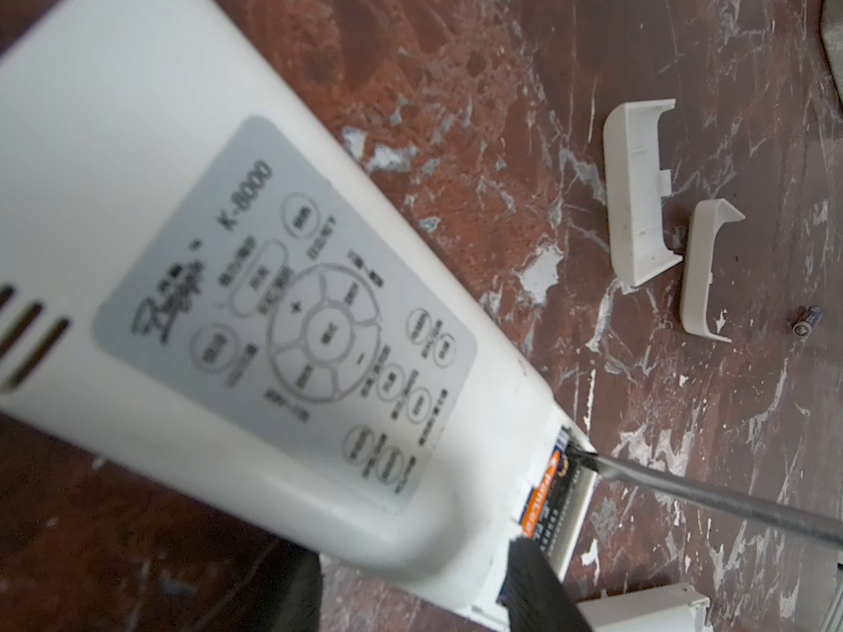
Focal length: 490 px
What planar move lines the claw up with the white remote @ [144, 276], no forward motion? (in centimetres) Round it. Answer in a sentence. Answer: Aligning the claw with the white remote @ [144, 276] in the gripper frame takes 3 cm to the left and 6 cm up.
